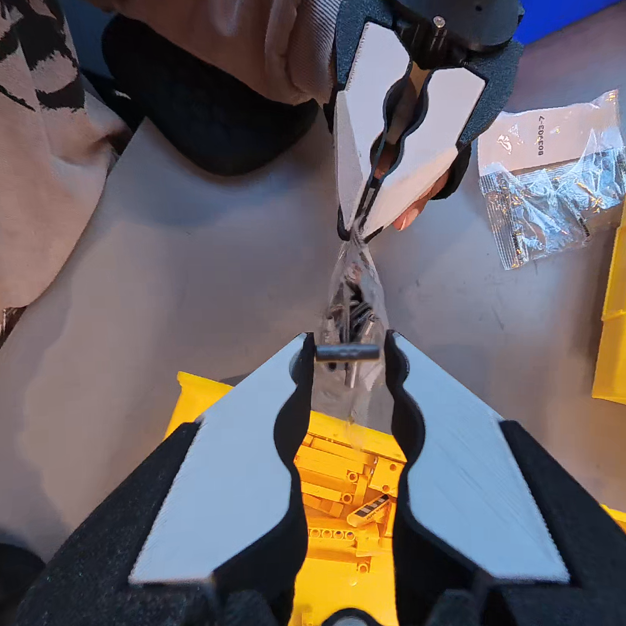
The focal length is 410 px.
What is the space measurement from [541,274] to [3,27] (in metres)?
0.396

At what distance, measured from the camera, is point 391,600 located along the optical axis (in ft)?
0.871

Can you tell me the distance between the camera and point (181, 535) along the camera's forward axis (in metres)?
0.066

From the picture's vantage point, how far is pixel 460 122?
20.2 cm

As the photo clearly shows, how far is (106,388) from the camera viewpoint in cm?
32.2

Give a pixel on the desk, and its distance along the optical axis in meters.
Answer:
(186, 261), 0.348 meters

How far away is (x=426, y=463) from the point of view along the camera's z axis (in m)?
0.077

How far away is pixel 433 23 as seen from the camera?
0.693ft

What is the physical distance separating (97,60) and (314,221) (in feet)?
0.811

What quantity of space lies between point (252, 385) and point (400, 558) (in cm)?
5.6

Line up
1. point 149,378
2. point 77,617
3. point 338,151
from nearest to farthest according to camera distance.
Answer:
1. point 77,617
2. point 338,151
3. point 149,378

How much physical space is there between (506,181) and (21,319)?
0.401m

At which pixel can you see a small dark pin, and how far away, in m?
[348, 351], 0.145 m

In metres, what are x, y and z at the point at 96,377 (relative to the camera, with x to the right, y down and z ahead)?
(-0.162, 0.053, 0.324)

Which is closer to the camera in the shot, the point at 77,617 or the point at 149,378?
the point at 77,617

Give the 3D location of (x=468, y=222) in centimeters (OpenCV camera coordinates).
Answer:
(13.5, -7.4, 35.0)

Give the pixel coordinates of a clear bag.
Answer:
[350, 293]

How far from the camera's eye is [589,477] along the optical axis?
0.288 metres

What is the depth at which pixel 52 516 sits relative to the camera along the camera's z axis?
0.296m
